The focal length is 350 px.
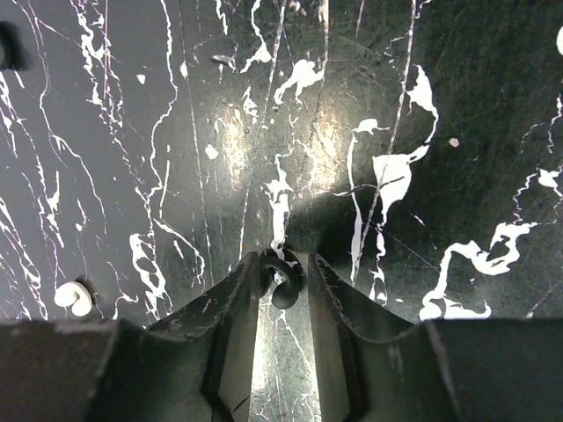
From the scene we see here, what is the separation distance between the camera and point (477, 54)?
9.9cm

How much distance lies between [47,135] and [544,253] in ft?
0.852

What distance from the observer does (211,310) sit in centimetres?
8.4

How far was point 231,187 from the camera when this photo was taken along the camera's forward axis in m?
0.159

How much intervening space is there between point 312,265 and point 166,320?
60mm

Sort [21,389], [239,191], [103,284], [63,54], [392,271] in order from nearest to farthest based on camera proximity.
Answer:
[21,389] → [392,271] → [239,191] → [63,54] → [103,284]

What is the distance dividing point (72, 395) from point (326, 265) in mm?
100

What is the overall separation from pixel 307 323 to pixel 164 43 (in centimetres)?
14.3

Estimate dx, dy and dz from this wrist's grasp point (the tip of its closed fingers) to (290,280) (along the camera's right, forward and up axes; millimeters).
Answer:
(4, 7, -11)

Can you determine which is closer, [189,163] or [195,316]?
[195,316]

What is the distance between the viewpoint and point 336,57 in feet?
0.384

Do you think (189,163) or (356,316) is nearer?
(356,316)

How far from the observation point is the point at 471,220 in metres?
0.116

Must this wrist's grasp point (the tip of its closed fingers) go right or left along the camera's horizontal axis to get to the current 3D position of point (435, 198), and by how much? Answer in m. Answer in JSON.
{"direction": "right", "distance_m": 0.054}

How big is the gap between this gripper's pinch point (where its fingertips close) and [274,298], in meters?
0.022

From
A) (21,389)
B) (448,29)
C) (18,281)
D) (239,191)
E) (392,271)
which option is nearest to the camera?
(21,389)

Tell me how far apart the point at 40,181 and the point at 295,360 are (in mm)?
207

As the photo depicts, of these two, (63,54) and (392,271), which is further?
(63,54)

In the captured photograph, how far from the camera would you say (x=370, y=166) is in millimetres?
125

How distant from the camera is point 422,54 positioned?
10.5cm

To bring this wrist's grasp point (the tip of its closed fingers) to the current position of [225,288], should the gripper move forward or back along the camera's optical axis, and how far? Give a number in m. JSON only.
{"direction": "back", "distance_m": 0.048}

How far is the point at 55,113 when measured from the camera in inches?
7.85

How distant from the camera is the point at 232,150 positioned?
151 mm

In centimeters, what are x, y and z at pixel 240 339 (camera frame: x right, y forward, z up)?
(-1.1, 8.8, -3.2)

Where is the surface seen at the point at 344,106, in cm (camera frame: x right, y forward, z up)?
(2.1, 12.2, 3.8)

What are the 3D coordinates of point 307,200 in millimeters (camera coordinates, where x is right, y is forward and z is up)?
(9, 143, 6)

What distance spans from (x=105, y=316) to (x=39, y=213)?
3.58 inches
